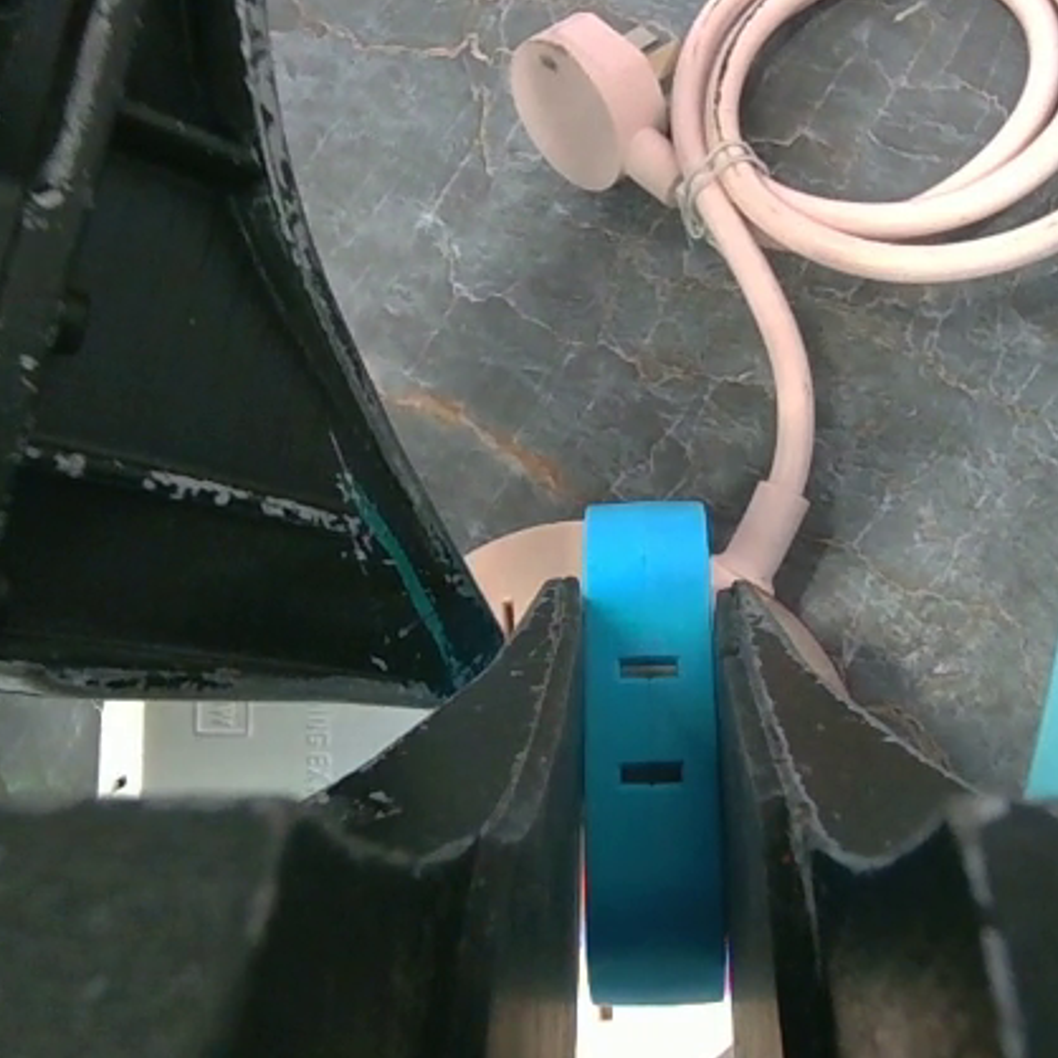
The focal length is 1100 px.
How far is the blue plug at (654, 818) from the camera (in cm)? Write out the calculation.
Actual size ≈ 6.1 cm
Edges: (648, 502), (658, 1005)
Size in the image = √((658 − 648)² + (1005 − 502)²) = 503 px
Distance from the camera = focal length × actual size ÷ size in the image = 1100 × 6.1 ÷ 503 = 13.3 cm
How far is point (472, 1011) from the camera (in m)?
0.057
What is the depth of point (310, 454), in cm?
14.3
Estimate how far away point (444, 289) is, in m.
0.274
